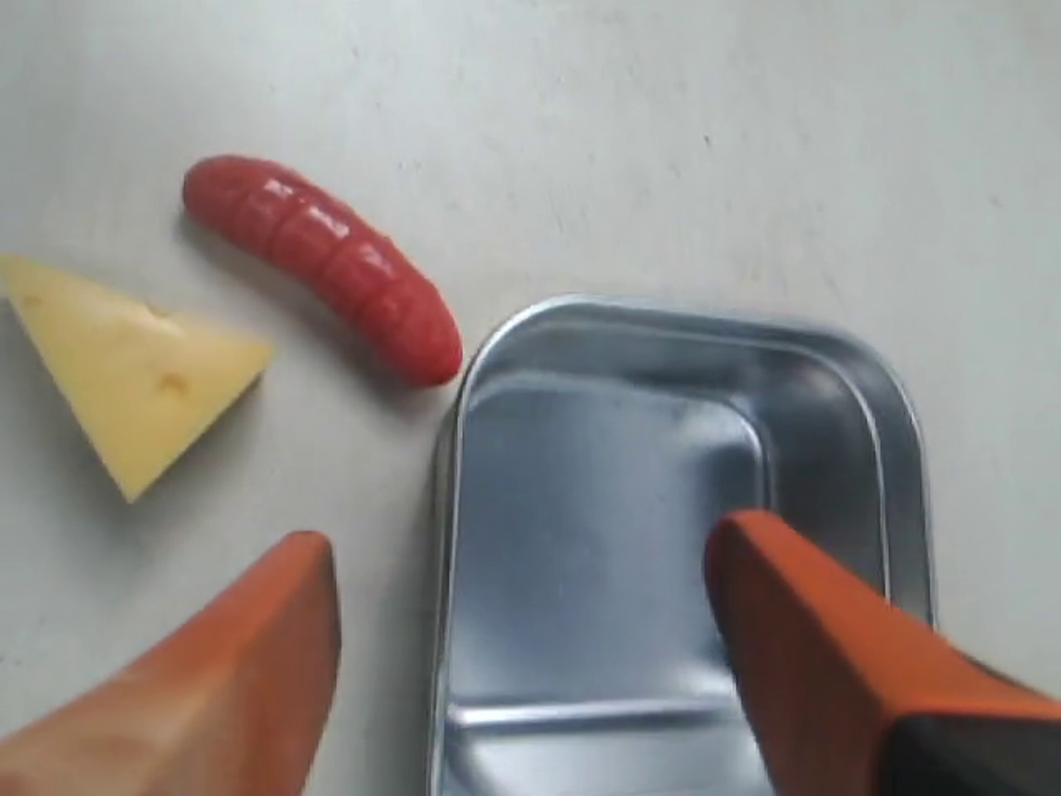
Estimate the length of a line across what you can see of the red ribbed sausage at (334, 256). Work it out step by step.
Real size ≈ 2.5 cm
Endpoints: (309, 289), (362, 221)
Apparent size = √((362 − 309)² + (289 − 221)²) = 86 px
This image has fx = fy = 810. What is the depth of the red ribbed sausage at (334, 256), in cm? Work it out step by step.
Distance = focal length × real size / apparent size = 810 × 2.5 / 86 = 23.5 cm
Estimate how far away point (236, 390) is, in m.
0.211
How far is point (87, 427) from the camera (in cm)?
19.7
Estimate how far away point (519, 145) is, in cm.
29.1
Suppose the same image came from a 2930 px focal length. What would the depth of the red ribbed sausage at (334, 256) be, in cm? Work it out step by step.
Distance = focal length × real size / apparent size = 2930 × 2.5 / 86 = 85.2 cm
